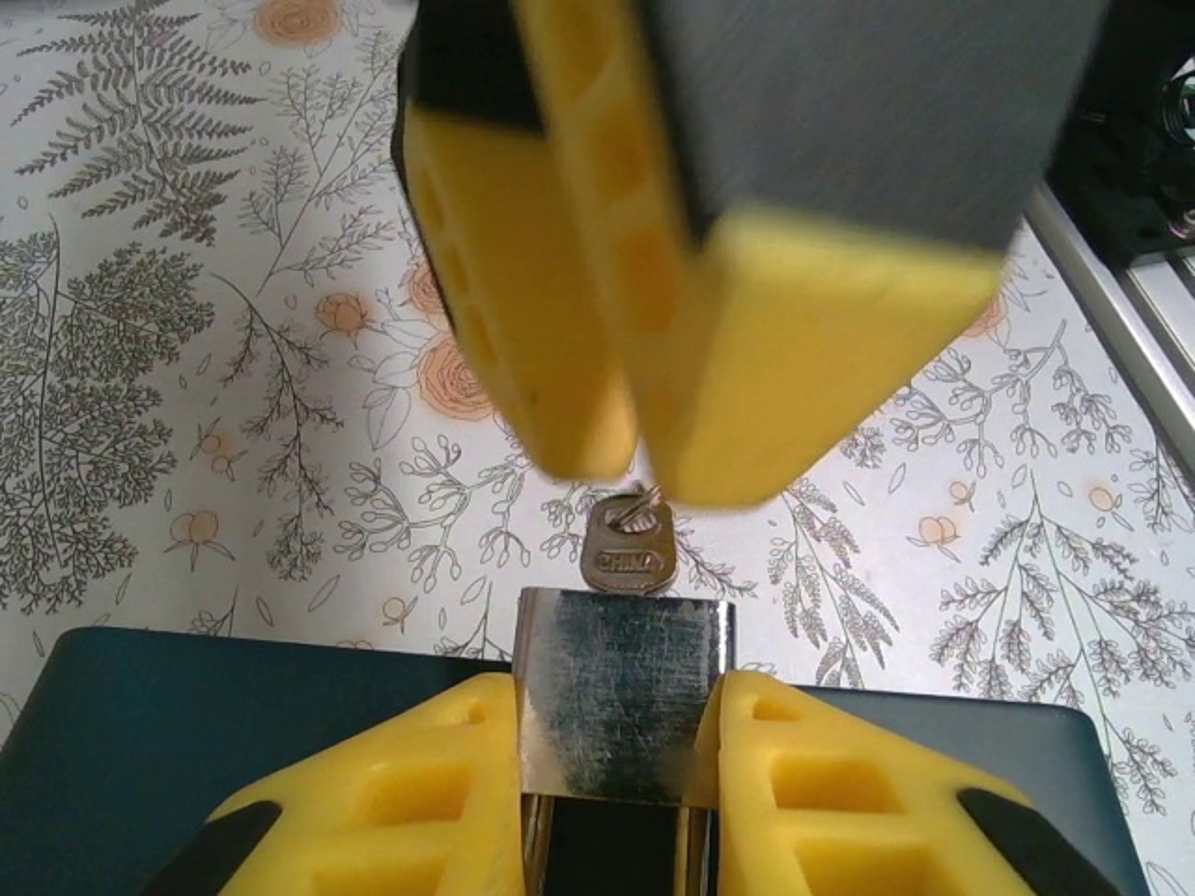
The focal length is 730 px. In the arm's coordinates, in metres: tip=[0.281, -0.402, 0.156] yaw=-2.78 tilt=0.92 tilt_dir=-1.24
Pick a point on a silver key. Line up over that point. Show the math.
Silver key: pixel (630, 546)
Spot straight below the gripper: (617, 715)
Offset right in the picture ≈ 0.002 m
Offset up in the picture ≈ 0.023 m
Picture right, in the arm's axes = (cos(yaw), sin(yaw)) = (cos(-2.78), sin(-2.78)) = (-0.935, -0.354)
Picture up, in the arm's axes = (-sin(yaw), cos(yaw)) = (0.354, -0.935)
Move = offset right × picture right + offset up × picture up = 0.002 × (-0.935, -0.354) + 0.023 × (0.354, -0.935) = (0.006, -0.022) m
Target = tip + move = (0.281, -0.402) + (0.006, -0.022) = (0.287, -0.424) m
Length of the move = √(0.006² + (-0.022)²) = 0.023 m
Lined up before the move (within 0.02 m)? 0.023 ≥ 0.02, so no
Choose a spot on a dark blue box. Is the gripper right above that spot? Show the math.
Dark blue box: pixel (131, 745)
Spot straight below the gripper: (617, 715)
Offset right in the picture ≈ -0.066 m
Offset up in the picture ≈ -0.003 m
Picture right, in the arm's axes = (cos(yaw), sin(yaw)) = (cos(-2.78), sin(-2.78)) = (-0.935, -0.354)
Picture up, in the arm's axes = (-sin(yaw), cos(yaw)) = (0.354, -0.935)
Move = offset right × picture right + offset up × picture up = -0.066 × (-0.935, -0.354) + (-0.003) × (0.354, -0.935) = (0.061, 0.026) m
Target = tip + move = (0.281, -0.402) + (0.061, 0.026) = (0.342, -0.376) m
Length of the move = √(0.061² + 0.026²) = 0.066 m
Lined up (within 0.02 m)? 0.066 ≥ 0.02, so no
